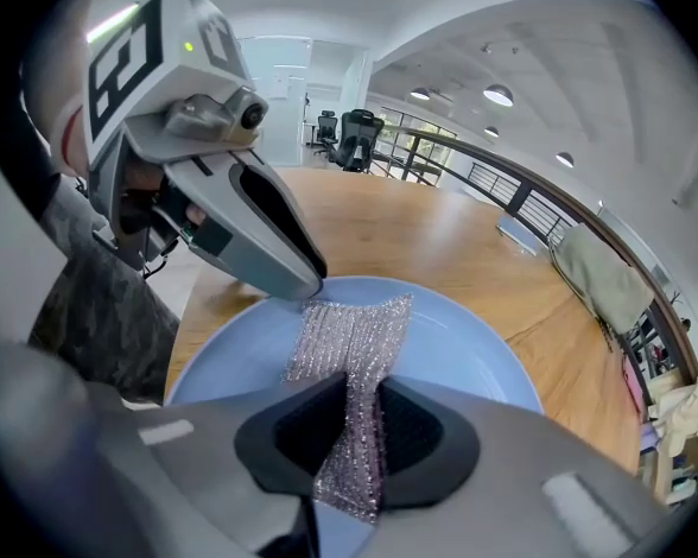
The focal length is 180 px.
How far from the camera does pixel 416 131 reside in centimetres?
140.7

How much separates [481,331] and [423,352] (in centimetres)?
6.3

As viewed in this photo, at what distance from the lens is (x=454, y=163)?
4.556m

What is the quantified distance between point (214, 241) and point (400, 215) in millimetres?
311

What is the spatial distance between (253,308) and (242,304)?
0.047 metres

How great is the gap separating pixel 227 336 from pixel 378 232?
22.9 centimetres

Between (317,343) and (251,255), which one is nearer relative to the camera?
(251,255)

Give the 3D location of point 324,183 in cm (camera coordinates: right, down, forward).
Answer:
(-5.6, -21.4, 37.7)

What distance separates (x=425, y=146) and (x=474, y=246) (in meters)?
6.069

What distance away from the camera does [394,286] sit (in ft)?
0.520

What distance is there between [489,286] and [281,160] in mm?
3897

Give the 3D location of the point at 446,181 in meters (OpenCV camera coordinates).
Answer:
(2.789, -2.877, 4.426)

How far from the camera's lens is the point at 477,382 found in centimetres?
11.8

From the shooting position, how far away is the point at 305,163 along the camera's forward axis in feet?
10.842

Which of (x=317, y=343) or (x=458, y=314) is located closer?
(x=317, y=343)

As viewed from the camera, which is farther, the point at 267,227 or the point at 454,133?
the point at 454,133

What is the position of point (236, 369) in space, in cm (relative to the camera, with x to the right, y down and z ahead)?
(-7.1, 5.6, 9.5)

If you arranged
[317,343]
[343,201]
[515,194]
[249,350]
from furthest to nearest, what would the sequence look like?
[515,194]
[343,201]
[317,343]
[249,350]

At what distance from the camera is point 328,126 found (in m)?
3.345

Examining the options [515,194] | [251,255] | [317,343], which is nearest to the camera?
[251,255]

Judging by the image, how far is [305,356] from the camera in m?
0.120

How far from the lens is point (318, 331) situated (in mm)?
128

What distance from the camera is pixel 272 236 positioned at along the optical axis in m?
0.088
